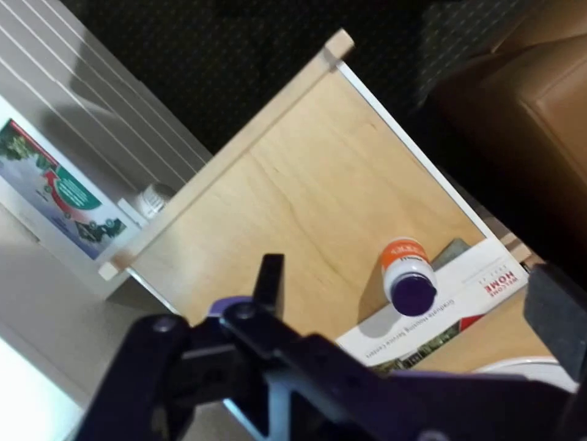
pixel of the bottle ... (407, 267)
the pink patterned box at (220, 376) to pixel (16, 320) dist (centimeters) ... No pink patterned box visible
